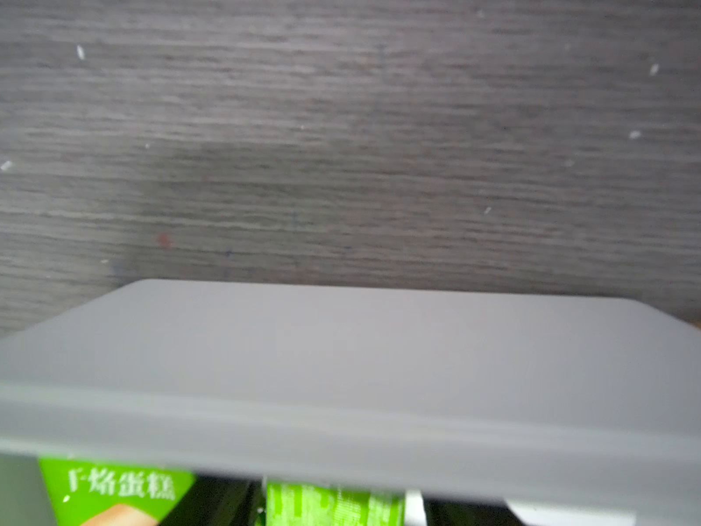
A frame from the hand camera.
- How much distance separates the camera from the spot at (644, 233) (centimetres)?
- ~8.2 cm
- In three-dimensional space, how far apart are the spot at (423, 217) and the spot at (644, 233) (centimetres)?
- ~6.0 cm
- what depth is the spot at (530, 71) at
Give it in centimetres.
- ~7.5 cm
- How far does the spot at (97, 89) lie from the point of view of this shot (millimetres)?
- ~85 mm
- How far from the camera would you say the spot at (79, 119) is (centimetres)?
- ~8.8 cm
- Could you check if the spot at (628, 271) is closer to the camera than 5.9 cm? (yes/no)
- No
